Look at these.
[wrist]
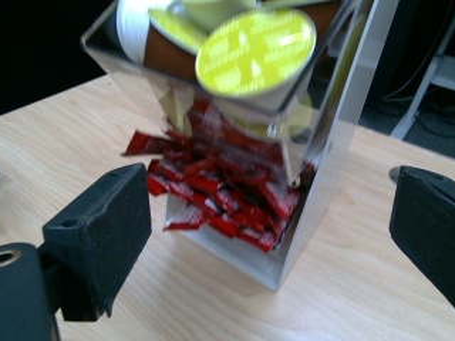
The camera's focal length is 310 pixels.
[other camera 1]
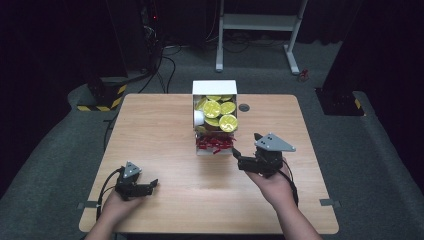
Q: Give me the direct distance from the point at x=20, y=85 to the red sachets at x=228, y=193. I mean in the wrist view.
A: 1316 millimeters.
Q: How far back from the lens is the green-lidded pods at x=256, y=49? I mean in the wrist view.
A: 130 millimeters.
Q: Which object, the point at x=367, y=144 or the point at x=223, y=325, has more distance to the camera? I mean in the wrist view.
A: The point at x=367, y=144.
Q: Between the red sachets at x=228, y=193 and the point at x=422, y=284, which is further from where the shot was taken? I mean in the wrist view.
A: The point at x=422, y=284.
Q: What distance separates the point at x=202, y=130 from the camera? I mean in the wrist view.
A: 186 millimeters.
